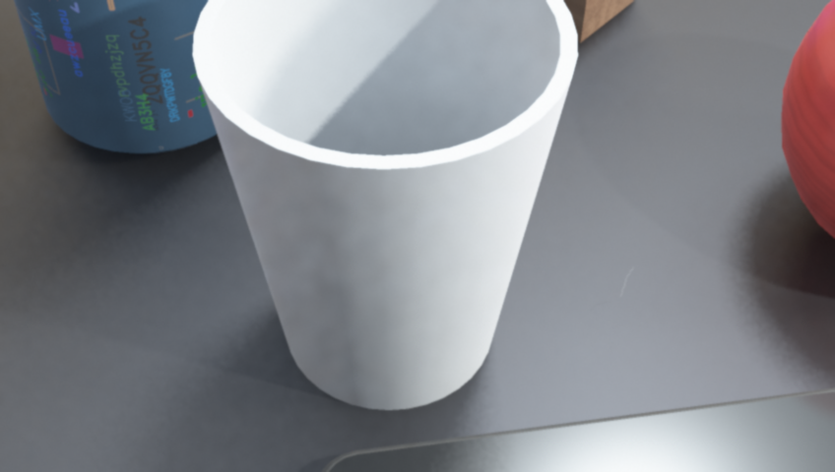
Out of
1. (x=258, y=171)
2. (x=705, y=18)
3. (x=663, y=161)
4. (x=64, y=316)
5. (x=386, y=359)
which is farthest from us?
(x=705, y=18)

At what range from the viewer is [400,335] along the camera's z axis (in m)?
0.238

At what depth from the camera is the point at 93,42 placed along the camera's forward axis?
284mm

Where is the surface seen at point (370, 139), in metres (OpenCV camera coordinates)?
(-0.011, -0.023, 0.271)

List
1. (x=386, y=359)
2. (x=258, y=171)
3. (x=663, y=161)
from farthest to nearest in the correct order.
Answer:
1. (x=663, y=161)
2. (x=386, y=359)
3. (x=258, y=171)

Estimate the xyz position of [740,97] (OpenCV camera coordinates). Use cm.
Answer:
(9.4, -4.0, 33.8)

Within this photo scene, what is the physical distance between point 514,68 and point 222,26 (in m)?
0.061

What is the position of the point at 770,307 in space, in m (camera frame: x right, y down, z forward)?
(0.087, 0.018, 0.286)

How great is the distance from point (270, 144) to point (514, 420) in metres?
0.100

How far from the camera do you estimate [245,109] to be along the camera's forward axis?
237 mm

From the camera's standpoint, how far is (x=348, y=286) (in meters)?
0.224

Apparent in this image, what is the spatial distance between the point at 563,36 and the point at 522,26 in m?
0.020

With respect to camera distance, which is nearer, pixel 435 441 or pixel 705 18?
pixel 435 441

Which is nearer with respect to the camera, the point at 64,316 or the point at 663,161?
the point at 64,316

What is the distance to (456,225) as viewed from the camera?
0.210 m

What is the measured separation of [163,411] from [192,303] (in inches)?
1.24

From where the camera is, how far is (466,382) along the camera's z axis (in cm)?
27.0

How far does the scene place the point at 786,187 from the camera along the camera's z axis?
0.314 metres

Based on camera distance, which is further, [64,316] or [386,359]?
[64,316]

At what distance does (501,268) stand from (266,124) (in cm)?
5.9

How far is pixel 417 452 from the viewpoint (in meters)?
0.248

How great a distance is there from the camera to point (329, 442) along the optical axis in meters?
0.259

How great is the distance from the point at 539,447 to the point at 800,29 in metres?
0.181
